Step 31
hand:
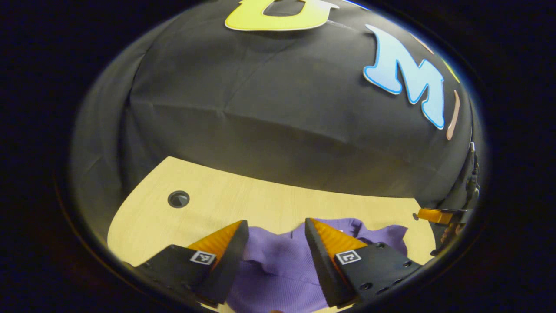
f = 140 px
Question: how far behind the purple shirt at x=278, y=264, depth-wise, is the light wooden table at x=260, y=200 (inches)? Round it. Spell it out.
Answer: six inches

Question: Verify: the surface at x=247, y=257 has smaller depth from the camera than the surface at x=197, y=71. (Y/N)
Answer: Y

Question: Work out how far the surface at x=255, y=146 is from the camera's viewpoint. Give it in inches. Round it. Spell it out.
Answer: thirteen inches

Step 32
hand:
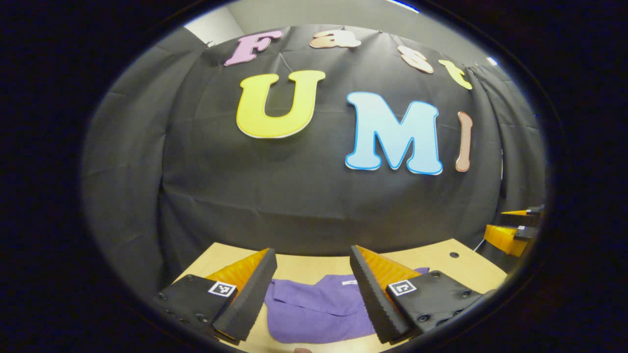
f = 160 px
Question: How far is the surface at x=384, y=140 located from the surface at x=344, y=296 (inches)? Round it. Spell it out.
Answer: twenty-one inches

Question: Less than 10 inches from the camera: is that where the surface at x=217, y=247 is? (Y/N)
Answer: N

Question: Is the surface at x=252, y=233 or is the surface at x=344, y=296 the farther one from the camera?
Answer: the surface at x=252, y=233

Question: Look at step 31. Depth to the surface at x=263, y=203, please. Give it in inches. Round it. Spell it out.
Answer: twelve inches

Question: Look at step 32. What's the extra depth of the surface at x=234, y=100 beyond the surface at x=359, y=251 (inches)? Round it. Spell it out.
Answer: fifteen inches

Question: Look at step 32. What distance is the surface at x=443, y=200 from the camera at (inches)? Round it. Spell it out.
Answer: nineteen inches

